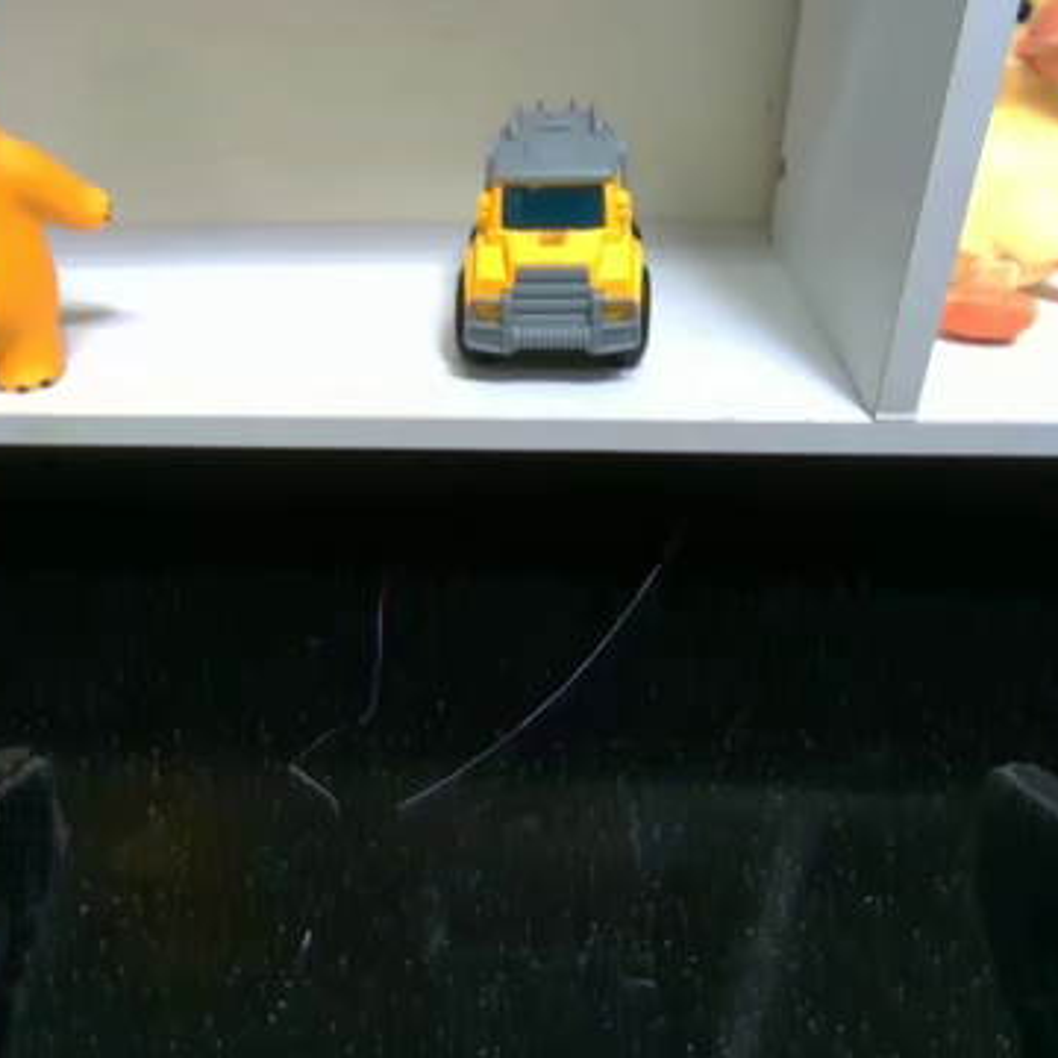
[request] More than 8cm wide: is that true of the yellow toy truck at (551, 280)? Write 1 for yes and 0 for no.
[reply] 0
